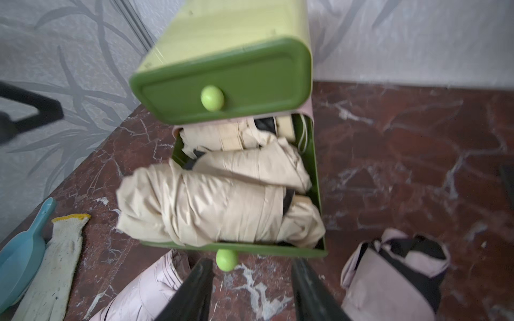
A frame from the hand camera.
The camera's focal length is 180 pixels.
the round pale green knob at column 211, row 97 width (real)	2.4 centimeters.
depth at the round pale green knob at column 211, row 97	18.5 centimeters.
